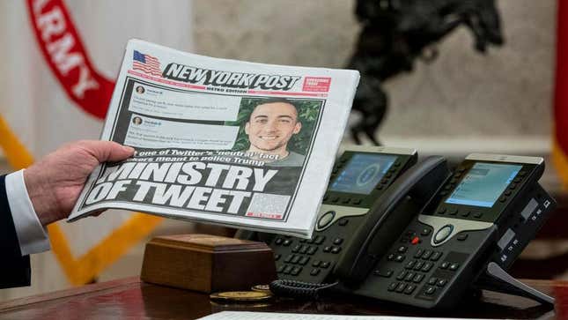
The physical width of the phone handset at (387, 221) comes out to 0.05 m.
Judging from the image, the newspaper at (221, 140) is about 0.29 m long.
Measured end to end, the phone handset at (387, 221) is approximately 0.19 m.
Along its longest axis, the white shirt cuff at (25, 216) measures 0.11 m.
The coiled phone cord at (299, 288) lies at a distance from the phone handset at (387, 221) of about 0.13 m.
